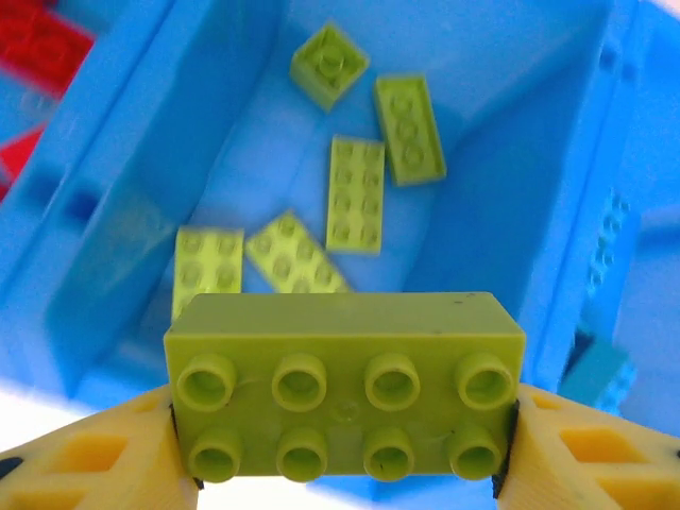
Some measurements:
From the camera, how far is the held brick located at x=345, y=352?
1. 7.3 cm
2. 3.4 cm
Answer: 1
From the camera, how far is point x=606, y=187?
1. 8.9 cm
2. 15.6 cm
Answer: 2
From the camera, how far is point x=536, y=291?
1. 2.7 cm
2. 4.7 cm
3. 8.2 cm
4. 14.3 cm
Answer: 4
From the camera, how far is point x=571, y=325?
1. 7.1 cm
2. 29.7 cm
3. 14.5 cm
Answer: 3
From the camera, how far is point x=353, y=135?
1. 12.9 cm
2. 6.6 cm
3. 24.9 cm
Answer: 3
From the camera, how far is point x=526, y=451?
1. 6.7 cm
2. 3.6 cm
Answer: 1
